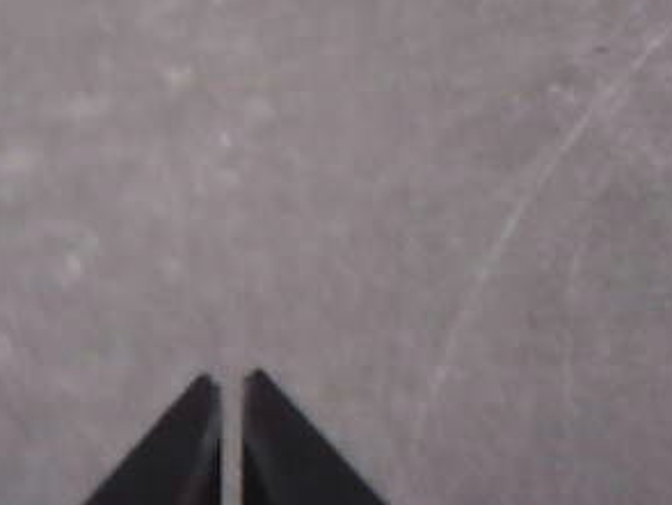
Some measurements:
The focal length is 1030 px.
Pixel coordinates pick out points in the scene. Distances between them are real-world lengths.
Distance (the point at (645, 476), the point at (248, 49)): 28.1 cm
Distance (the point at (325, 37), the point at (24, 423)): 25.8 cm
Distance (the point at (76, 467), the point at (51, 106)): 21.0 cm
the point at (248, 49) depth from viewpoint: 48.3 cm
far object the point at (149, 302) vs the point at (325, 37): the point at (325, 37)
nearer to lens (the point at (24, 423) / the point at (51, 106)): the point at (24, 423)
